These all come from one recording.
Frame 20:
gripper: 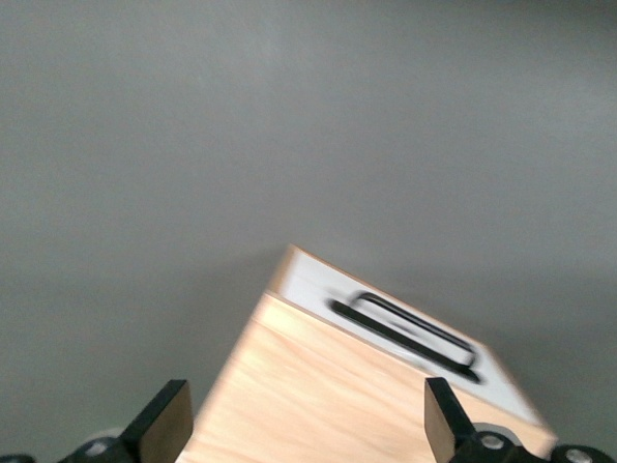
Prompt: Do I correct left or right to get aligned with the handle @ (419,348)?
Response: right

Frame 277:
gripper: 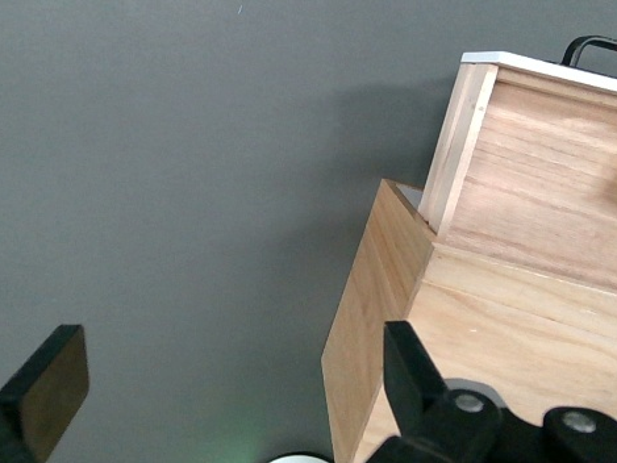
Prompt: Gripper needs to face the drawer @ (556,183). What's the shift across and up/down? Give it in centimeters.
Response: 28.1 cm right / 1.5 cm up

